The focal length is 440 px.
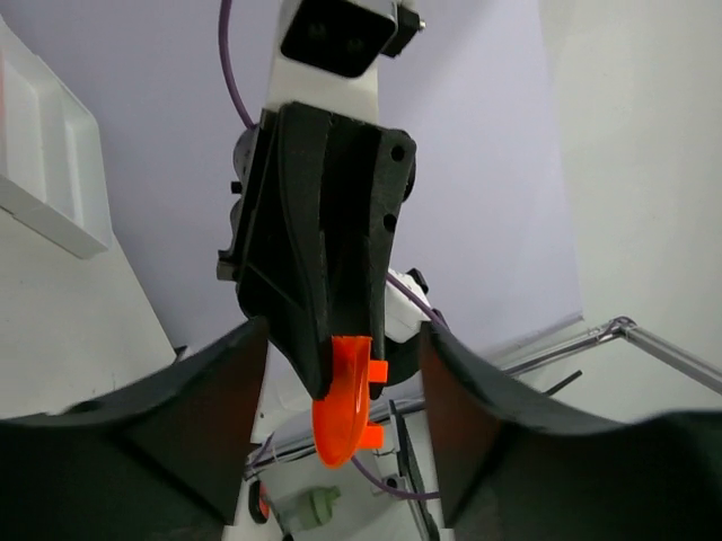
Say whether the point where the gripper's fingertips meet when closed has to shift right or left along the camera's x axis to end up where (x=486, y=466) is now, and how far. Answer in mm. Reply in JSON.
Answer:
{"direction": "right", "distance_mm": 26}

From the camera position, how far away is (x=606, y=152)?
100.1 centimetres

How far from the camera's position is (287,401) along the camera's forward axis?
566mm

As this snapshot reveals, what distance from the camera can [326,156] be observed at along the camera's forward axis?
19.6 centimetres

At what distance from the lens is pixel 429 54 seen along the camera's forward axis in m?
0.814

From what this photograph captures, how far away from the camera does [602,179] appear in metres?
1.021

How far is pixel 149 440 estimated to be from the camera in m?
0.068

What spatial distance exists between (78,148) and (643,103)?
3.711 ft

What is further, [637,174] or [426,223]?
[637,174]

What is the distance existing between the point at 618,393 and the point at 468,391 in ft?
4.379

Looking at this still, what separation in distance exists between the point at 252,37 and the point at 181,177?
0.272 m

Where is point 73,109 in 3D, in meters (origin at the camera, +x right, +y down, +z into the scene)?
(-0.453, -0.260, 0.693)

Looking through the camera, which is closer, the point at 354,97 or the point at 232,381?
the point at 232,381

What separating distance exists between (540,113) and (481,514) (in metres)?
0.966

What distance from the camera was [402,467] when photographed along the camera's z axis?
81.3 centimetres

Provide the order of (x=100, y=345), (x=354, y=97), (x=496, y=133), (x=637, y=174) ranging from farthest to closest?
(x=637, y=174), (x=496, y=133), (x=100, y=345), (x=354, y=97)

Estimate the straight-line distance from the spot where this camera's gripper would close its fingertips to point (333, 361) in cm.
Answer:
2.9

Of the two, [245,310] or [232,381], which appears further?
[245,310]

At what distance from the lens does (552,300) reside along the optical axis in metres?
1.052

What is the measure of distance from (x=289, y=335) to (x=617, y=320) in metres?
1.053

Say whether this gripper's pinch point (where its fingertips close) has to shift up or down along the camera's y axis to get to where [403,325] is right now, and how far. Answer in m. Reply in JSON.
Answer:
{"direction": "down", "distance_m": 0.038}

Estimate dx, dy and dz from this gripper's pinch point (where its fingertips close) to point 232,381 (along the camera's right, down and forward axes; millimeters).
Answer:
(-26, 9, -39)

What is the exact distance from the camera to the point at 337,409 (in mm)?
164

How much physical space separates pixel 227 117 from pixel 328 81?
0.637 metres

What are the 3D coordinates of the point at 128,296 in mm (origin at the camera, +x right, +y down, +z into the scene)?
(-385, 39, 729)

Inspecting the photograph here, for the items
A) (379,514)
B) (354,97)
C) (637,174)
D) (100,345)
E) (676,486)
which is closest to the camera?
(676,486)

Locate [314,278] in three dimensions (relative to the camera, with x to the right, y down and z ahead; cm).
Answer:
(-1.9, 0.2, 18.1)
